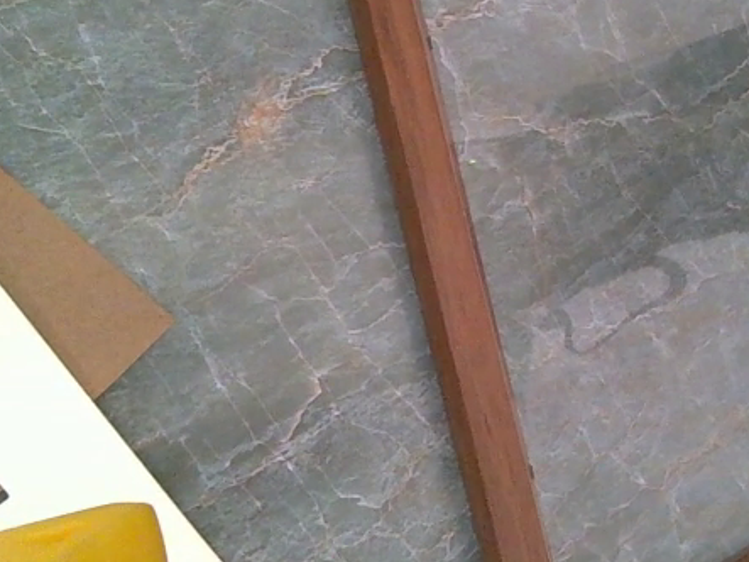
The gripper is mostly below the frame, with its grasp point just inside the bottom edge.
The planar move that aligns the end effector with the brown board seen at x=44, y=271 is 104 mm left and 8 mm up.
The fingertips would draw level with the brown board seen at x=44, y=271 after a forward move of 72 mm.
